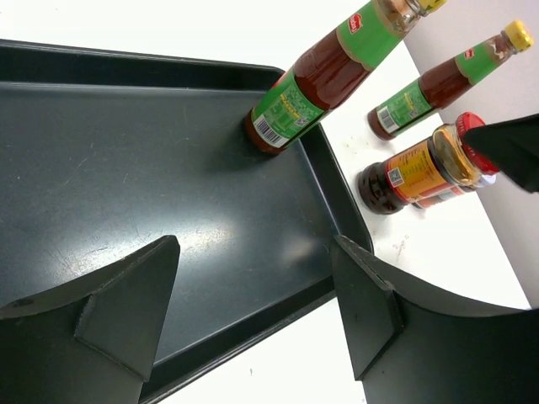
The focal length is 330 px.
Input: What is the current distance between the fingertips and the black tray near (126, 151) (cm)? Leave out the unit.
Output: 15.4
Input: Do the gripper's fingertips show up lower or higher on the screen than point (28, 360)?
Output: higher
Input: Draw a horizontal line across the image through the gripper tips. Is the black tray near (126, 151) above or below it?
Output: above
